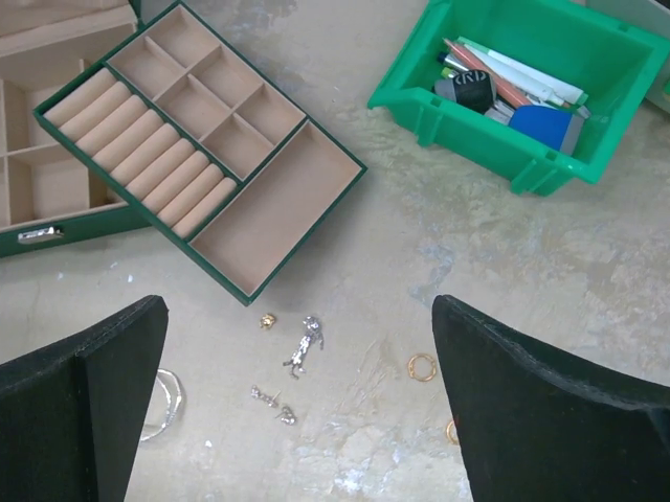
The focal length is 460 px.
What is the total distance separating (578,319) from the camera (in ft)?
1.26

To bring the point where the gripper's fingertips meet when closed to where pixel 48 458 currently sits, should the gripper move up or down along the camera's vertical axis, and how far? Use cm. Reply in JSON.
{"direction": "down", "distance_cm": 2.0}

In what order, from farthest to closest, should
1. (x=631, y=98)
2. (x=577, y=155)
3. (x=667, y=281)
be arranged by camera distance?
(x=667, y=281), (x=577, y=155), (x=631, y=98)

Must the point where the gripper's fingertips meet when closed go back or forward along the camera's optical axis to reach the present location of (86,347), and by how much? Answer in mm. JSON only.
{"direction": "back", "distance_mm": 55}

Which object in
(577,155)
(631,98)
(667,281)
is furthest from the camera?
(667,281)

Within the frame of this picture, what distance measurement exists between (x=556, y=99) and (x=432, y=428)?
0.30m

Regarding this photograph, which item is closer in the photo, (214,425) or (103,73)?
(103,73)

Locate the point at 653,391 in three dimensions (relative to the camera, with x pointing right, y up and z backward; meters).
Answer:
(0.051, -0.023, -0.076)

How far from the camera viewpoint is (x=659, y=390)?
0.08 meters

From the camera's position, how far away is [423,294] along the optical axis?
39.4 centimetres

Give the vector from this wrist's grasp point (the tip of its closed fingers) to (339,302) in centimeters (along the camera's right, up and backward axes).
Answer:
(1.6, -2.7, -24.7)

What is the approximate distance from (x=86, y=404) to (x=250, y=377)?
1.013 ft

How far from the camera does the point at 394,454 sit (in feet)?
1.22

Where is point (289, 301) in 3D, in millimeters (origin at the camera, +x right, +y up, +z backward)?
(-41, -45, -399)

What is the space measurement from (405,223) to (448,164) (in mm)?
65

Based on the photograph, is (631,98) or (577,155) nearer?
(631,98)

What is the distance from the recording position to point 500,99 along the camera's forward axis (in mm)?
403

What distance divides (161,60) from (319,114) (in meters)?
0.14

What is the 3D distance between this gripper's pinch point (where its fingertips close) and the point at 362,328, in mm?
250

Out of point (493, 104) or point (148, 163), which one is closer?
point (148, 163)

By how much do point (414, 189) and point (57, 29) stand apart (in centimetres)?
35.0

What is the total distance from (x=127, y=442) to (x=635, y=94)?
1.245ft

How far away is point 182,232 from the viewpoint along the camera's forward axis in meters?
0.33

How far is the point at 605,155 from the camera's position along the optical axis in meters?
0.33

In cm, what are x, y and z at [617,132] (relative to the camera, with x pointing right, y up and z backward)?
(19.5, 8.2, -32.9)

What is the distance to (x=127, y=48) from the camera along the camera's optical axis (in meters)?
0.35

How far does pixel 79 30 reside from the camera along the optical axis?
38.8 centimetres
